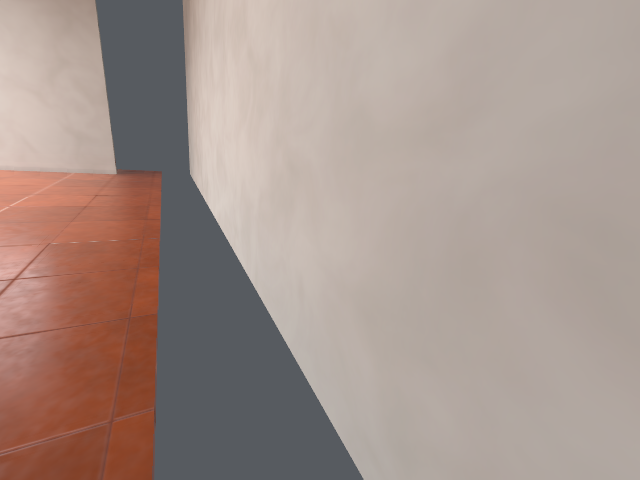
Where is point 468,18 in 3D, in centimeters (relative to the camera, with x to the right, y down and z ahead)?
(20.4, -30.4, 39.0)

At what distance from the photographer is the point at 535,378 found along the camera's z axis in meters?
0.344

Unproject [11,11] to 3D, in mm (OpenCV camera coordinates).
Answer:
(-3640, -2696, 3357)

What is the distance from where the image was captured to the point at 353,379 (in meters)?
0.705

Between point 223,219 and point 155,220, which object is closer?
point 223,219

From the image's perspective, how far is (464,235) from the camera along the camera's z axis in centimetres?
41.5

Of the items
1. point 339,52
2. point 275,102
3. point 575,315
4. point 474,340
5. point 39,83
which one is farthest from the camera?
point 39,83

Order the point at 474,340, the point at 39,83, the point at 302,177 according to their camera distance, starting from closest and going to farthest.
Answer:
the point at 474,340 < the point at 302,177 < the point at 39,83

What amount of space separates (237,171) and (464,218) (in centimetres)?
152.5

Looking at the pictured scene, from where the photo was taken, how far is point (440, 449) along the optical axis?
47.8 cm

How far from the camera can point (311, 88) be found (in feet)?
2.651

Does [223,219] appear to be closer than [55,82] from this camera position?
Yes

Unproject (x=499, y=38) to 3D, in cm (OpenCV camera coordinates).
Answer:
(22.5, -25.2, 35.6)

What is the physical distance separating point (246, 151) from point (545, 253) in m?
1.417

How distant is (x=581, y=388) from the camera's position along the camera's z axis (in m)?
0.305

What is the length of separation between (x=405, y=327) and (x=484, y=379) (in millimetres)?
154

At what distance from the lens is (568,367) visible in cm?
31.4

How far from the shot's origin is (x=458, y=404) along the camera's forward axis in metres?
0.442

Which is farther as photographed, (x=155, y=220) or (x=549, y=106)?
(x=155, y=220)

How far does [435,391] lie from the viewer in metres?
0.480

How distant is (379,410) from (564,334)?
0.429 meters

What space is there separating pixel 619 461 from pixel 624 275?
0.610 feet

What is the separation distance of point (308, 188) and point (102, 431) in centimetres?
84.8
